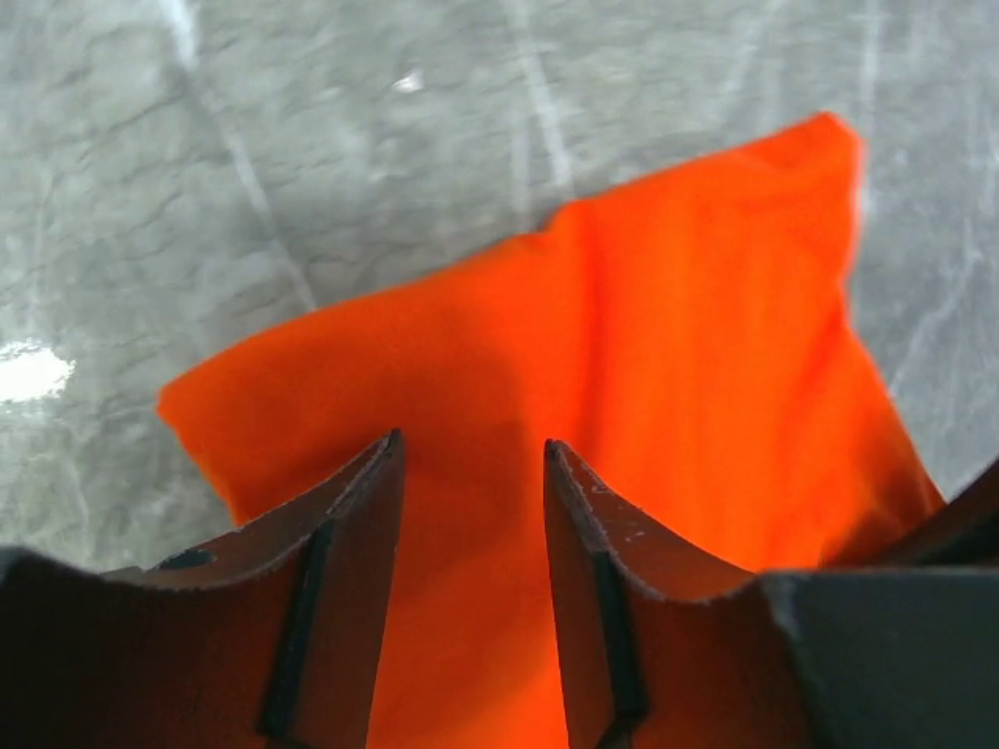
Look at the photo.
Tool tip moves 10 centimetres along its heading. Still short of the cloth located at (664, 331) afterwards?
no
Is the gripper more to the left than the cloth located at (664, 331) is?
yes
